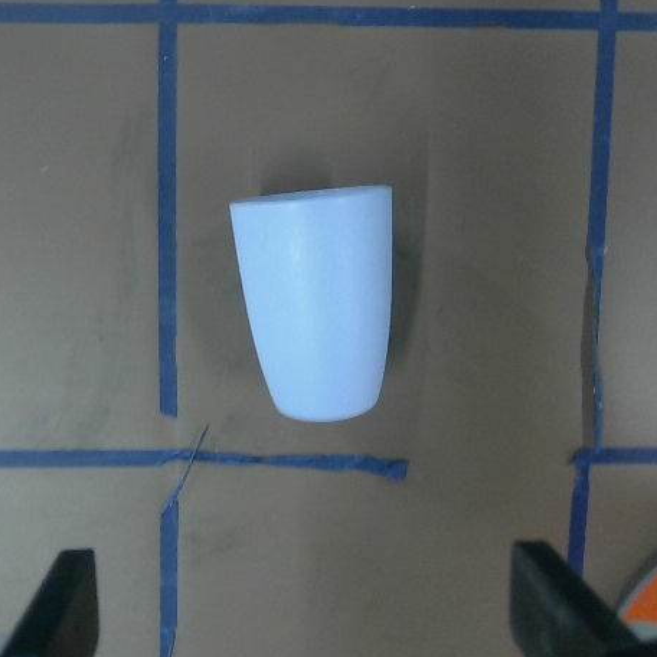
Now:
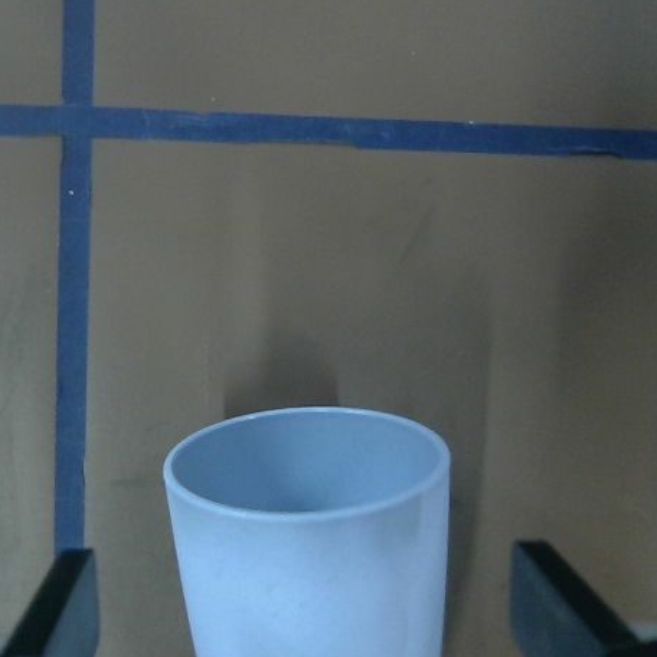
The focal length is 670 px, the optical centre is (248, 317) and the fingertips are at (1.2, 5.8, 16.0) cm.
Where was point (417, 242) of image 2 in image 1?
[379, 85]
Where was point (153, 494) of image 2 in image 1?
[219, 249]
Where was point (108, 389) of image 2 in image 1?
[189, 183]
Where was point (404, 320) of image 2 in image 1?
[372, 136]
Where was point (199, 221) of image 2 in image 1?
[244, 74]
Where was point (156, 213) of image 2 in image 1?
[217, 70]
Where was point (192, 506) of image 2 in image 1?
[249, 214]
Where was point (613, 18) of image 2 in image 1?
out of view
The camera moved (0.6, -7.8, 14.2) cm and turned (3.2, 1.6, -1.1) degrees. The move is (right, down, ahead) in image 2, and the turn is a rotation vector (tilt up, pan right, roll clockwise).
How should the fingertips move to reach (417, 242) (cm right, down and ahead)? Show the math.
In image 1: (379, 85)
Lens distortion: small
Without the rotation = (379, 85) rotated by (-3.2, -1.6, 1.1) degrees = (362, 130)
Shift in y = 130 - 242 = -112 px
Pixels from centre = 130 - 317 = -187 px
Depth = (focal length · move down - pixels from centre · move ahead) / shift = (670 · (-7.8) - (-187) · 14.2) / (-112) = (-5226 - (-2655.4)) / (-112) = -2570.6 / (-112) = 23.0 cm
Right of the camera = (x - centre x) · depth / focal length = (417 - 248) · 23.0 / 670 = 5.8 cm
Down from the camera = (y - centre y) · depth / focal length = (242 - 317) · 23.0 / 670 = -2.6 cm
Offset = (right, down, depth) - fingertips = (5.8, -2.6, 23.0) - (1.2, 5.8, 16.0) = (4.6, -8.4, 7.0) cm
Would the fingertips close on that exact spot? no
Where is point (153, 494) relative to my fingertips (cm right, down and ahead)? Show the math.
In image 1: (219, 249)
Lens distortion: small
Without the rotation = (219, 249) rotated by (-3.2, -1.6, 1.1) degrees = (201, 286)
Shift in y = 286 - 494 = -208 px
Pixels from centre = 286 - 317 = -31 px
Depth = (focal length · move down - pixels from centre · move ahead) / shift = (670 · (-7.8) - (-31) · 14.2) / (-208) = (-5226 - (-440.2)) / (-208) = -4785.8 / (-208) = 23.0 cm
Right of the camera = (x - centre x) · depth / focal length = (153 - 248) · 23.0 / 670 = -3.3 cm
Down from the camera = (y - centre y) · depth / focal length = (494 - 317) · 23.0 / 670 = 6.1 cm
Offset = (right, down, depth) - fingertips = (-3.3, 6.1, 23.0) - (1.2, 5.8, 16.0) = (-4.5, 0.3, 7.0) cm
Would the fingertips close on that exact spot? no
